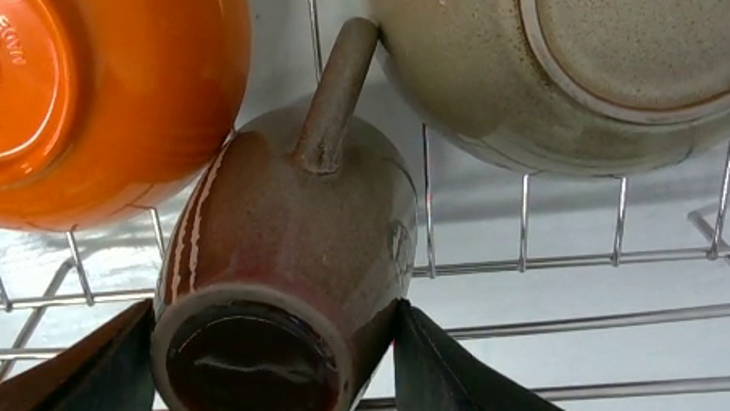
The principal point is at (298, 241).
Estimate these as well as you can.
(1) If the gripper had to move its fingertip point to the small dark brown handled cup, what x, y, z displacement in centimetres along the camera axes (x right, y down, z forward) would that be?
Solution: (0.4, -1.5, -2.3)
